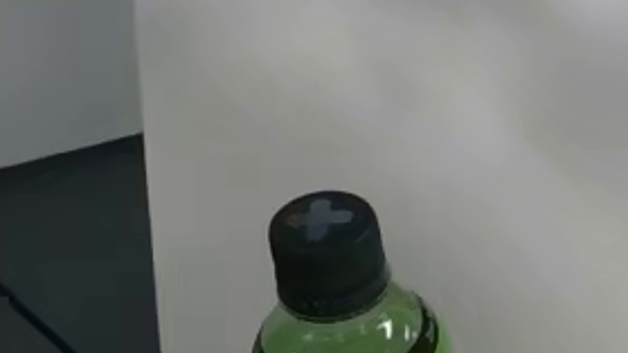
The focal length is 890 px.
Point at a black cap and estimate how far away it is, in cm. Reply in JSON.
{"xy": [320, 255], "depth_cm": 22.7}
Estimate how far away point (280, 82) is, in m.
0.720
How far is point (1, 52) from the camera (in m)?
1.867
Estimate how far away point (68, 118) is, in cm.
200.2
